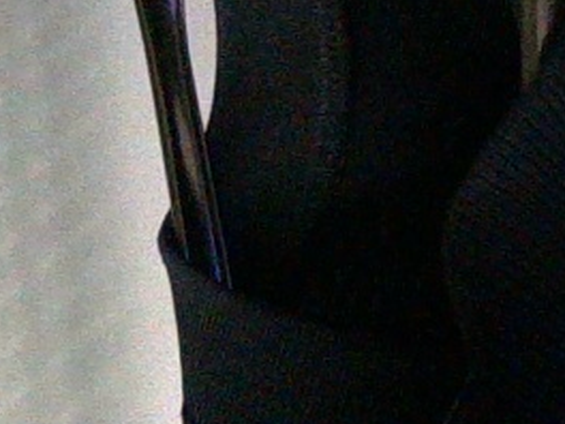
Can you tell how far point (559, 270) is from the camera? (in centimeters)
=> roughly 6.6 cm
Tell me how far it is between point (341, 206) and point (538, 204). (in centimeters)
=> roughly 7.4 cm
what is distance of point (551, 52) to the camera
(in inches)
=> roughly 2.6 in
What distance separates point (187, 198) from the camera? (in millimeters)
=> roughly 149 mm
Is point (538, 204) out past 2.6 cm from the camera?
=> yep
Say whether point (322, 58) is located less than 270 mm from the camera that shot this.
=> yep
